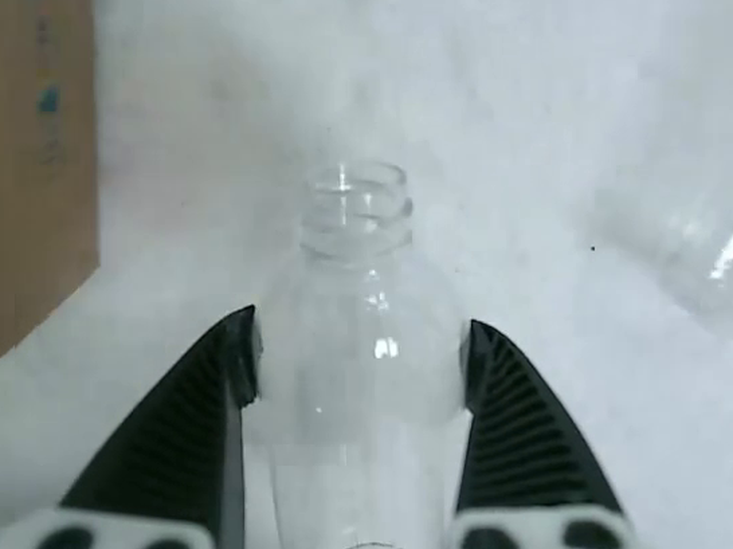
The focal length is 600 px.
Is the point at column 175, row 222 at a shallower depth than the point at column 208, row 500?

no

distance camera the point at column 247, row 74
In cm, please.

The camera is 14.0 cm from the point at column 247, row 74.

The point at column 555, row 372 or the point at column 530, row 15: which one is nearer the camera?

The point at column 530, row 15 is nearer.

Check whether the point at column 223, row 407 lies at a greater depth than the point at column 631, row 26.

no

